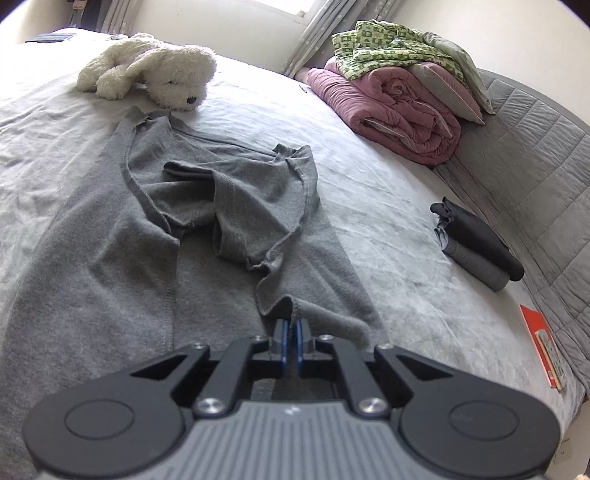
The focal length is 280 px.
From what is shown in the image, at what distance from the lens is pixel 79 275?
0.142m

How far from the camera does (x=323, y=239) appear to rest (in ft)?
0.938

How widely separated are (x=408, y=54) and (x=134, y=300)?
1.073 m

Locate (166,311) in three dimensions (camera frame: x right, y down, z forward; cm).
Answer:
(-7.9, 3.2, 15.9)

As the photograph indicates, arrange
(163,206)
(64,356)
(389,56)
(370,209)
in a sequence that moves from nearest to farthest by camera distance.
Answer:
(64,356), (163,206), (370,209), (389,56)

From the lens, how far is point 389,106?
2.672ft

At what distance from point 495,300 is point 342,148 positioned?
47.1cm

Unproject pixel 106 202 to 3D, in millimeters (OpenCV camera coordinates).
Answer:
(-151, -48, 185)

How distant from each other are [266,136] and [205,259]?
326 millimetres

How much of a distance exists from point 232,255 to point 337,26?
2401mm

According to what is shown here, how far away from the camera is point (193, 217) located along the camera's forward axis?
8.05 inches

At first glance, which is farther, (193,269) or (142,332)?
(193,269)

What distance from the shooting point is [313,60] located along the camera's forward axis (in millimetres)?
1836

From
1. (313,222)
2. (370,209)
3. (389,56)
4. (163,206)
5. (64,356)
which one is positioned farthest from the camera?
(389,56)

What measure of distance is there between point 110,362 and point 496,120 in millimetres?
1356

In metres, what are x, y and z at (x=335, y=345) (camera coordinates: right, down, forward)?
(0.017, 0.033, 0.103)

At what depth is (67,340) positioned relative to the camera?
11.2 centimetres

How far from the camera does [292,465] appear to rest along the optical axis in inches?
1.61

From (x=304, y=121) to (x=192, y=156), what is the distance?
0.438m

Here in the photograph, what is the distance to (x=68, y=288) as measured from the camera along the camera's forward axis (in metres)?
0.131

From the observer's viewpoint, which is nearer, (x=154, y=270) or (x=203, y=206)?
(x=154, y=270)

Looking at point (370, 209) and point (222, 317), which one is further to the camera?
point (370, 209)

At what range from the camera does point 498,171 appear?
77.6 centimetres
